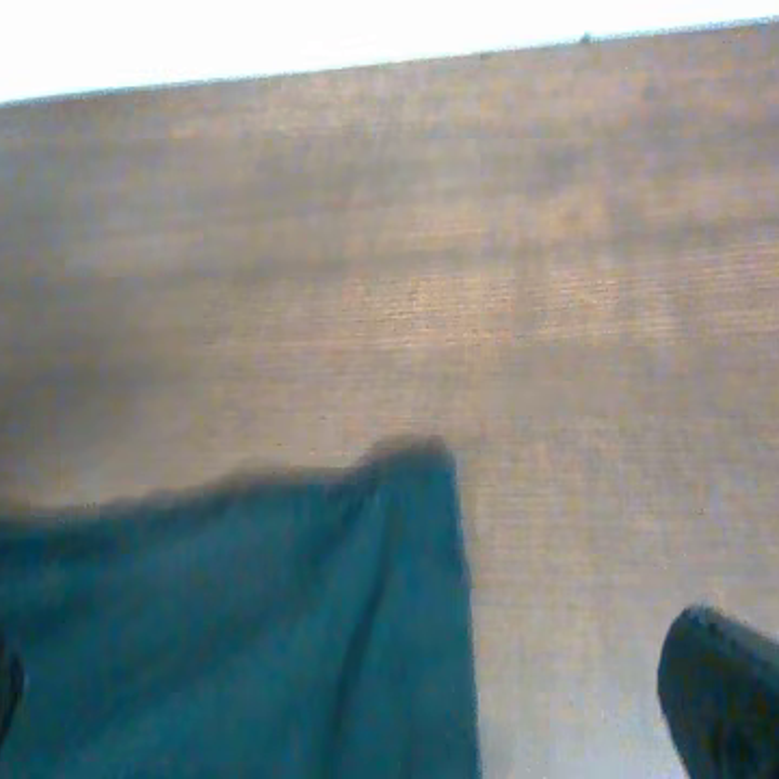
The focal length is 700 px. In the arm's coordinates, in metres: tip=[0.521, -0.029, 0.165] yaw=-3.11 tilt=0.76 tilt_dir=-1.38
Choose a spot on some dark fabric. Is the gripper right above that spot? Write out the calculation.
Dark fabric: at (239, 619)
Where the gripper would land: (408, 629)
Gap right in the picture: about -0.064 m
Gap up in the picture: about 0.003 m
Picture right, in the arm's axes = (cos(yaw), sin(yaw)) = (cos(-3.11), sin(-3.11)) = (-1.000, -0.032)
Picture up, in the arm's axes = (-sin(yaw), cos(yaw)) = (0.032, -1.000)
Move = gap right * picture right + gap up * picture up = -0.064 * (-1.000, -0.032) + 0.003 * (0.032, -1.000) = (0.064, -0.001) m
Goal = tip + move = (0.521, -0.029) + (0.064, -0.001) = (0.585, -0.030) m
Length of the move = sqrt(0.064^2 + (-0.001)^2) = 0.064 m
Lined up (within 0.02 m)? 0.064 >= 0.02, so no
